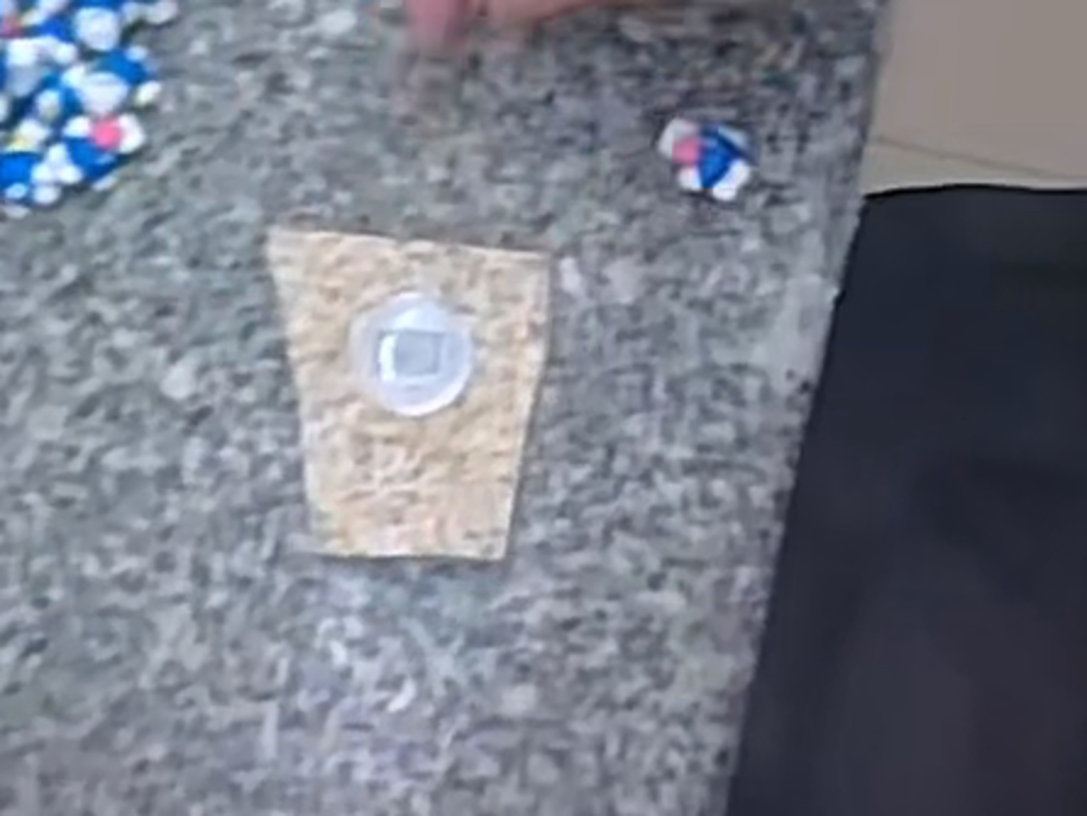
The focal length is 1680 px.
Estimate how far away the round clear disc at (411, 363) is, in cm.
36.9
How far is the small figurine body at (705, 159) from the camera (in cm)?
38.3
